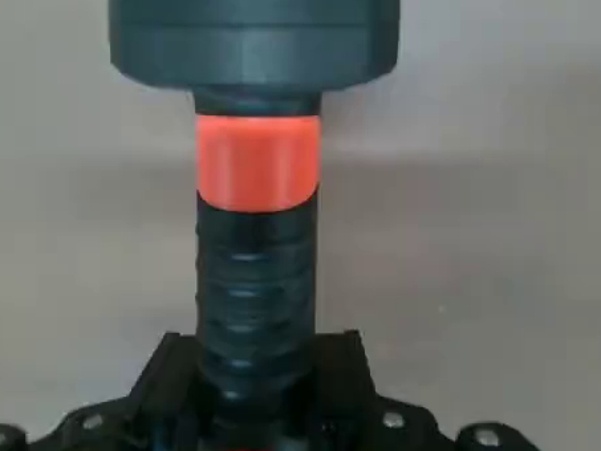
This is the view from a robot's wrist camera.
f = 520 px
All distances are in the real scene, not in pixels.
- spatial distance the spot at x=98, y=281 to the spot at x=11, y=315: 2 in
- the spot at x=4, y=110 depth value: 9 in
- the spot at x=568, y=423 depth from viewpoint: 10 in
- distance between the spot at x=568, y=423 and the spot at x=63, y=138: 11 in
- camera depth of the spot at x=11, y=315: 9 in
